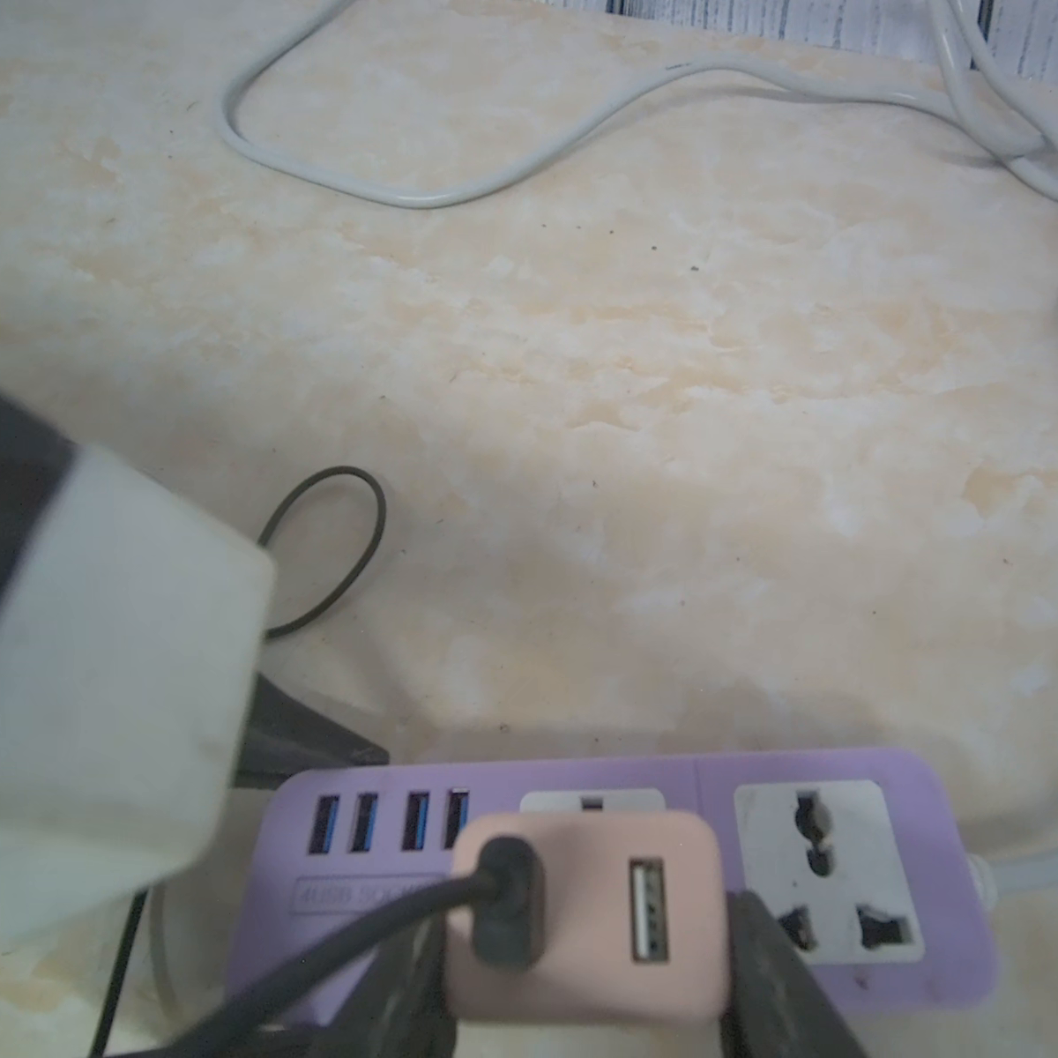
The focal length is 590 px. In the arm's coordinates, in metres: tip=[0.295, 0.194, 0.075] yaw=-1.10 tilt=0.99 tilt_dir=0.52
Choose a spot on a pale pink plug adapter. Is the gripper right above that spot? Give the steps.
Pale pink plug adapter: pixel (637, 912)
Going straight down, the gripper lands at: (588, 893)
Offset right in the picture ≈ 0.008 m
Offset up in the picture ≈ -0.003 m
Picture right, in the arm's axes = (cos(yaw), sin(yaw)) = (cos(-1.10), sin(-1.10)) = (0.454, -0.891)
Picture up, in the arm's axes = (-sin(yaw), cos(yaw)) = (0.891, 0.454)
Move = offset right × picture right + offset up × picture up = 0.008 × (0.454, -0.891) + (-0.003) × (0.891, 0.454) = (0.001, -0.008) m
Target = tip + move = (0.295, 0.194) + (0.001, -0.008) = (0.296, 0.186) m
Length of the move = √(0.001² + (-0.008)²) = 0.008 m
Lined up (within 0.02 m)? 0.008 < 0.02, so yes
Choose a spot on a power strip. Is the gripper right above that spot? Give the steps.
Power strip: pixel (837, 824)
Going straight down, the gripper lands at: (588, 893)
Offset right in the picture ≈ 0.049 m
Offset up in the picture ≈ 0.012 m
Picture right, in the arm's axes = (cos(yaw), sin(yaw)) = (cos(-1.10), sin(-1.10)) = (0.454, -0.891)
Picture up, in the arm's axes = (-sin(yaw), cos(yaw)) = (0.891, 0.454)
Move = offset right × picture right + offset up × picture up = 0.049 × (0.454, -0.891) + 0.012 × (0.891, 0.454) = (0.033, -0.038) m
Target = tip + move = (0.295, 0.194) + (0.033, -0.038) = (0.328, 0.156) m
Length of the move = √(0.033² + (-0.038)²) = 0.050 m
Lined up (within 0.02 m)? 0.050 ≥ 0.02, so no
